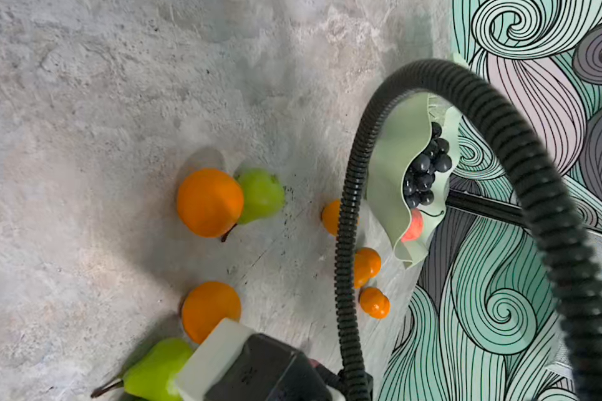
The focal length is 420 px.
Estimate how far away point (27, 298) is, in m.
0.16
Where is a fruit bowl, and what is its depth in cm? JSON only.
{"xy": [404, 138], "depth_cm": 39.8}
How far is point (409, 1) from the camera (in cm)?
45.1
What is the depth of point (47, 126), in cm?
15.0
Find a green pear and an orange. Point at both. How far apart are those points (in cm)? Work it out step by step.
Green pear: pixel (150, 380), depth ≈ 20.4 cm
Orange: pixel (209, 193), depth ≈ 20.1 cm
Offset across the image ≈ 9.0 cm
Depth offset = 20.4 − 20.1 = 0.3 cm
Distance = √(offset across the image² + depth offset²) = √(9.0² + 0.3²) = 9.0 cm
